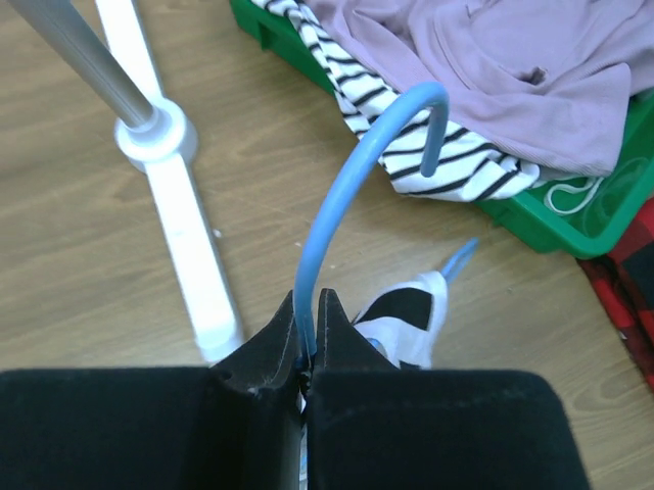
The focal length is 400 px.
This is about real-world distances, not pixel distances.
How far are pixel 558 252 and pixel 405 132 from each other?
0.540 ft

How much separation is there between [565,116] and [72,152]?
1.303 ft

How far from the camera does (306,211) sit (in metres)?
0.327

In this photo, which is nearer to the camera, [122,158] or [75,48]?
[75,48]

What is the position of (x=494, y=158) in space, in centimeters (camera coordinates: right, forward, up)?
(12.0, 29.2, 6.5)

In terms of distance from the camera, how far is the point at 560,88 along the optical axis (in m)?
0.300

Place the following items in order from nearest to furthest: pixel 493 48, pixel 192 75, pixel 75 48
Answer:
1. pixel 75 48
2. pixel 493 48
3. pixel 192 75

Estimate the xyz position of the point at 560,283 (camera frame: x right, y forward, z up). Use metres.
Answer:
(0.183, 0.317, -0.029)

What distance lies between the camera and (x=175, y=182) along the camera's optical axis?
0.310m

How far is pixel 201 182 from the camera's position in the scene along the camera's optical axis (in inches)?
13.07

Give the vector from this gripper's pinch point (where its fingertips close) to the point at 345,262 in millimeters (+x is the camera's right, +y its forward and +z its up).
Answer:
(19, 168, 7)

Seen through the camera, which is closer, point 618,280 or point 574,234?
point 574,234

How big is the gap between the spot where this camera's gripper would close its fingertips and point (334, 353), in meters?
0.063

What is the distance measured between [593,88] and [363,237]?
0.205m

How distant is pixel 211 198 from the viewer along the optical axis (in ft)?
1.077

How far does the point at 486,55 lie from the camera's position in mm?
310

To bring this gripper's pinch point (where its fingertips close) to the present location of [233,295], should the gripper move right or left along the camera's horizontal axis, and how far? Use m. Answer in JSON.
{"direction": "left", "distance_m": 0.068}

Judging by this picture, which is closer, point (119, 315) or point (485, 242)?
point (119, 315)

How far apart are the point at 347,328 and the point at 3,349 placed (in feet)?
1.038

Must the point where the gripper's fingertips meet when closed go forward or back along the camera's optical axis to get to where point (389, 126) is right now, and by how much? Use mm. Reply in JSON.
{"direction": "back", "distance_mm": 61}

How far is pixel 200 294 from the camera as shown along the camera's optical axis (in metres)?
0.288

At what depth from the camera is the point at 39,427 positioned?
0.102 ft

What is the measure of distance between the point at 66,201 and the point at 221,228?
0.130 m

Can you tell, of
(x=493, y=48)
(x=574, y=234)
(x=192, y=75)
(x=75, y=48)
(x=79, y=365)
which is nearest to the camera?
(x=75, y=48)

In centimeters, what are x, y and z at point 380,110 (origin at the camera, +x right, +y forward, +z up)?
(3.5, 27.3, 9.3)

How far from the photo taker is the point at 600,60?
302mm

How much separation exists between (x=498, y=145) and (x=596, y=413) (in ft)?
0.691
